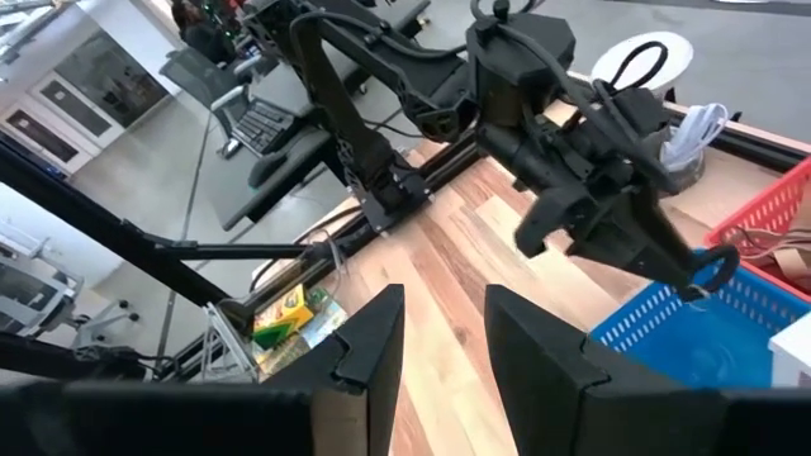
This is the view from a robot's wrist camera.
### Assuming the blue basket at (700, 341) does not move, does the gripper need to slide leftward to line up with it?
no

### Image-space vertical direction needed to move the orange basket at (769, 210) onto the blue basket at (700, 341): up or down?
down

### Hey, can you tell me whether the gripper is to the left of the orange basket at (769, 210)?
yes

